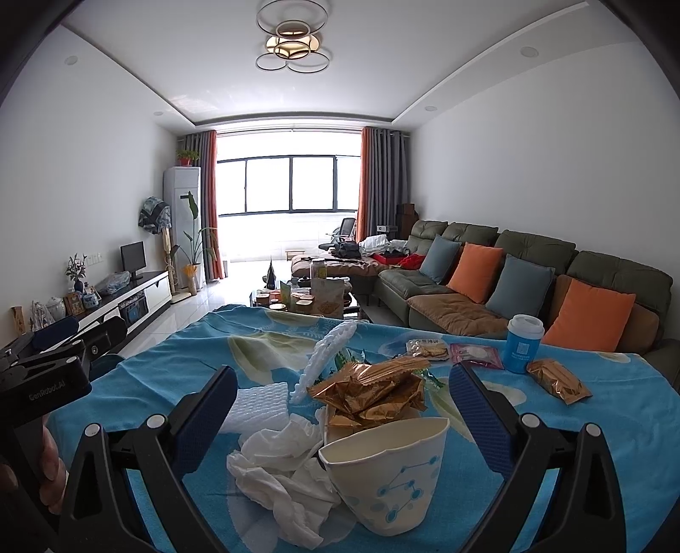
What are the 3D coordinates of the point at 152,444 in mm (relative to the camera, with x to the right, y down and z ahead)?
(-51, 40, 47)

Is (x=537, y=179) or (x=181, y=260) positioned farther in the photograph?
(x=181, y=260)

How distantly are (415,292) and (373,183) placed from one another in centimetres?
224.8

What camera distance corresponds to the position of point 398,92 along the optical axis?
7.080 feet

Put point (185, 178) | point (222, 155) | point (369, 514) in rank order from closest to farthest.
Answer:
point (369, 514), point (185, 178), point (222, 155)

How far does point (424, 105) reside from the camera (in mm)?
2318

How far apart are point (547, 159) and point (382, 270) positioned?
69.33 inches

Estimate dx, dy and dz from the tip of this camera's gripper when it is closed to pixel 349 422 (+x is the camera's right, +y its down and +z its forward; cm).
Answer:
(0.4, 6.0, 5.1)

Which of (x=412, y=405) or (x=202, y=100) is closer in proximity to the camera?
(x=412, y=405)

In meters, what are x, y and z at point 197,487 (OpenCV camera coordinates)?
(-0.117, 0.157, 0.143)

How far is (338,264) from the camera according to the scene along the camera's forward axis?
7.989 feet

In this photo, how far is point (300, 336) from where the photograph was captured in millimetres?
425

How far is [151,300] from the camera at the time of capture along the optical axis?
2073mm

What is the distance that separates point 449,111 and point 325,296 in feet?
8.852

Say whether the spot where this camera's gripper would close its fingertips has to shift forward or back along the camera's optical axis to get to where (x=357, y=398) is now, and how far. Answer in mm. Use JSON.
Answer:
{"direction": "forward", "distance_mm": 61}

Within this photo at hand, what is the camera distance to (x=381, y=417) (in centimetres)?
17.5

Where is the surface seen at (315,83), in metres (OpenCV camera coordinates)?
(-0.277, -2.145, 2.017)

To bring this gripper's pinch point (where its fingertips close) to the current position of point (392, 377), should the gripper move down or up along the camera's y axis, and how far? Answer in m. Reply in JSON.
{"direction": "down", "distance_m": 0.026}

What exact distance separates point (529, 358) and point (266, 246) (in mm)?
4827

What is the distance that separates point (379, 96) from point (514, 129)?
1594 mm

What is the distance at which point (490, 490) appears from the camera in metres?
0.144

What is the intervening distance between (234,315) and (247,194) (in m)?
4.647

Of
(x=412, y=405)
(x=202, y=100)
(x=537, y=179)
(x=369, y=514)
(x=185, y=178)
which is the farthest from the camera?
(x=185, y=178)

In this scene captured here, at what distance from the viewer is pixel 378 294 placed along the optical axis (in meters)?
2.369

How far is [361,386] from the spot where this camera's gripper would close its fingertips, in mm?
69

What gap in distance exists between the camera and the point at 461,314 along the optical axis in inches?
53.16

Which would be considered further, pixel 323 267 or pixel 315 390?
pixel 323 267
